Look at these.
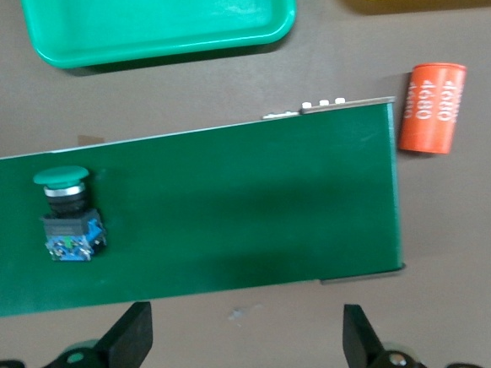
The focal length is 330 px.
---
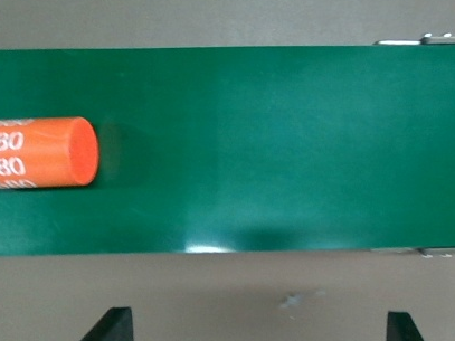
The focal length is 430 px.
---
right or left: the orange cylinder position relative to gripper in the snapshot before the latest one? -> right
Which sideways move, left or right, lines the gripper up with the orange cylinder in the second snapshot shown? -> left
